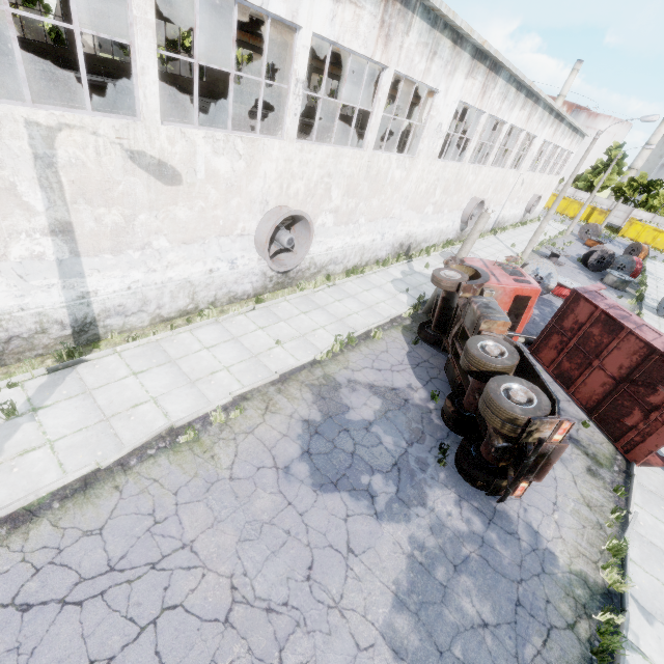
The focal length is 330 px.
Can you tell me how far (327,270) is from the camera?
1525 cm

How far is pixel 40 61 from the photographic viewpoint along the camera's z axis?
17.8 m

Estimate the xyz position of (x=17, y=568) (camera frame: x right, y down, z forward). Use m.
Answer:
(-4.80, 3.60, 5.06)

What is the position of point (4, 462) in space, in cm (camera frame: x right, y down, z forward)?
(-609, 242, 618)

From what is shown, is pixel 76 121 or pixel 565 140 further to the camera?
pixel 565 140

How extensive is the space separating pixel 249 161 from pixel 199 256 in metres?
3.11

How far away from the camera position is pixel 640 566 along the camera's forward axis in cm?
752

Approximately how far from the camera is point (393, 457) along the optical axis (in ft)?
27.3

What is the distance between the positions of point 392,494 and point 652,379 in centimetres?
881

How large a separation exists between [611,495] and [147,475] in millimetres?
11606

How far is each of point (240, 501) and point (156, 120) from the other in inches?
327

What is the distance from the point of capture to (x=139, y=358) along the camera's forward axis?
352 inches

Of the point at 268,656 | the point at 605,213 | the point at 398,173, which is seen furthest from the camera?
the point at 605,213

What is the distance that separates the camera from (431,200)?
19016 mm

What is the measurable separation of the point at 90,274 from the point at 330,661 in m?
9.16

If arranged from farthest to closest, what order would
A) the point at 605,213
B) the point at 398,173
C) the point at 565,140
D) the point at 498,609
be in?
the point at 605,213
the point at 565,140
the point at 398,173
the point at 498,609

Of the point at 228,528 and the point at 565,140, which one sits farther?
the point at 565,140

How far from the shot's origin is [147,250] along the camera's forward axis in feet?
28.7

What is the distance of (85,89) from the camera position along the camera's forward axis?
6355 millimetres

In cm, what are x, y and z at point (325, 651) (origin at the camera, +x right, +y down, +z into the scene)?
(-10, 494, 514)

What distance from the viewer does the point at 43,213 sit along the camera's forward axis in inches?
267

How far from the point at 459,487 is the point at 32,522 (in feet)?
27.9

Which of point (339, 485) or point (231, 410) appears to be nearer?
point (339, 485)
